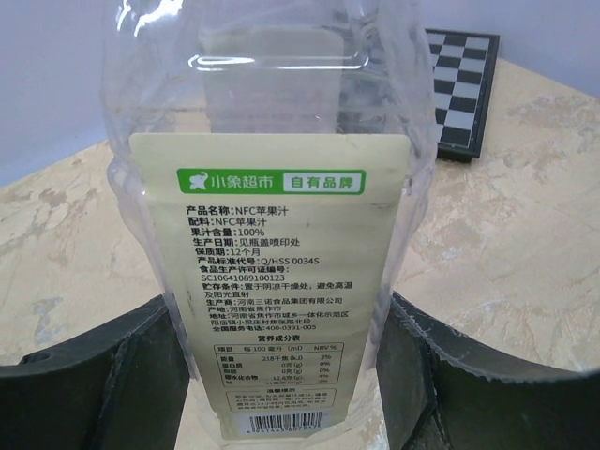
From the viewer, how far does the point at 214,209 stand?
0.234 feet

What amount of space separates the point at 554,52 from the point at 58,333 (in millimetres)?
767

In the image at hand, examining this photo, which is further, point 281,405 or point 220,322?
point 281,405

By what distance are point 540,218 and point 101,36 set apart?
24.55 inches

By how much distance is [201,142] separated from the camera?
0.06 meters

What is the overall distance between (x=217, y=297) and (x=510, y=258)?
14.90 inches

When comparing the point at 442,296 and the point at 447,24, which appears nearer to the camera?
the point at 442,296

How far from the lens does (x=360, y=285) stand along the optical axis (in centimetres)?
8.7

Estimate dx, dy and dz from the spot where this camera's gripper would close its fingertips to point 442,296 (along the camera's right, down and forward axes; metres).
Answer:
(0.144, 0.044, 0.214)

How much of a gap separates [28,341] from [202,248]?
1.350 feet

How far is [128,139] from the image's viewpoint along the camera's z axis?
71 mm

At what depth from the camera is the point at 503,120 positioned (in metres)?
0.51

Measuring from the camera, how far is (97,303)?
392 millimetres

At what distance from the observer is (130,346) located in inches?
3.10

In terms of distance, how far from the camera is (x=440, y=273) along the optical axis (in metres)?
0.38

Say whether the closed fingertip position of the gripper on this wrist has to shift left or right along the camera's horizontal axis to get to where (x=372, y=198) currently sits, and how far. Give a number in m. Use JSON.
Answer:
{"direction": "right", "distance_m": 0.021}

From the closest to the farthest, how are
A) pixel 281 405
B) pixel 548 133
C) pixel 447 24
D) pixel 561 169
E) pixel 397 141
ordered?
pixel 397 141 → pixel 281 405 → pixel 561 169 → pixel 548 133 → pixel 447 24

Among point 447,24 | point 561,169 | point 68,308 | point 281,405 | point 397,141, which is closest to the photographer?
point 397,141

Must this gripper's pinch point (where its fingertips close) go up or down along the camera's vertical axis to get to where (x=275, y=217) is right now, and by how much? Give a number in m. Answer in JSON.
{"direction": "up", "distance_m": 0.027}

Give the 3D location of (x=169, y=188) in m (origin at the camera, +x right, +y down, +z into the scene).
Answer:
(-0.026, -0.007, 0.069)

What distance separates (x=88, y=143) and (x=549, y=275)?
64.7cm

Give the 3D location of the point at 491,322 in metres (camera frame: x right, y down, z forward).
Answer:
(0.175, 0.090, 0.342)

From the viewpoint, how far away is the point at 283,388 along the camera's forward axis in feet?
0.37

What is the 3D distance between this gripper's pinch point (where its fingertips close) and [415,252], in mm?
279

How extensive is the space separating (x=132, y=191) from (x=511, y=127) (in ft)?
1.82

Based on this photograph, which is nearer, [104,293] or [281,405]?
[281,405]

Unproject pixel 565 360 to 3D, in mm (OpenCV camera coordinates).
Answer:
(227, 116, 316)
